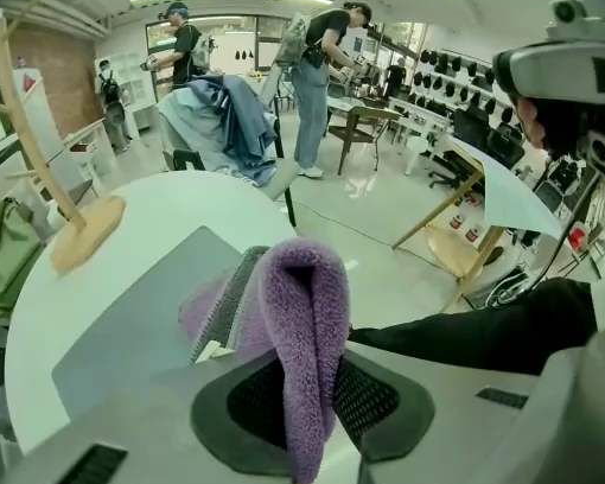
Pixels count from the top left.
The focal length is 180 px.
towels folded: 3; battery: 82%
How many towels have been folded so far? 3 towels
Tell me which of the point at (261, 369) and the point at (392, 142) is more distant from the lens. the point at (392, 142)
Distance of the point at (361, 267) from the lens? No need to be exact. approximately 39 inches
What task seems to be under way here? The gripper seems to be handling or folding a purple cloth.
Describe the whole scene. In the foreground, a gripper holds a fuzzy purple cloth above a round white table with a grey mat on it. Behind it, blue fabric is draped over a chair, and several people in dark tops stand around a bright room. Tables, chairs and a wall with rows of dark items fill the background.
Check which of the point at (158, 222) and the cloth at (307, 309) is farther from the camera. the point at (158, 222)
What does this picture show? It shows a gripper holding a folded purple cloth over a round white table in a busy, bright room.
